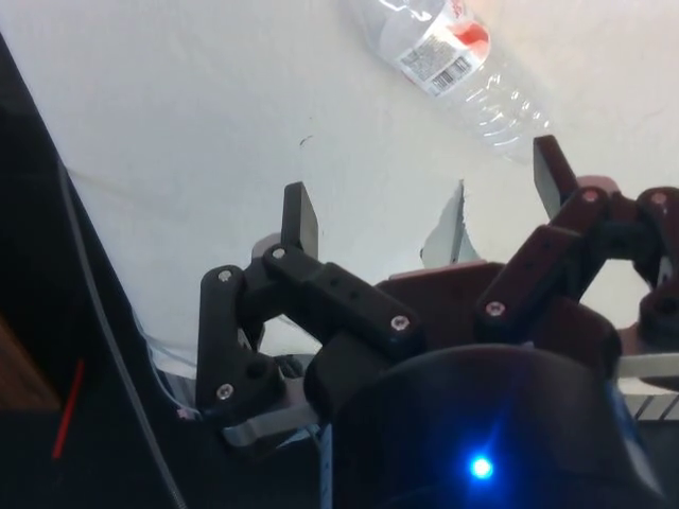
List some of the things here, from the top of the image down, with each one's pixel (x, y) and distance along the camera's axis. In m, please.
clear plastic bottle: [439, 46], 0.438 m
red stick: [68, 411], 1.066 m

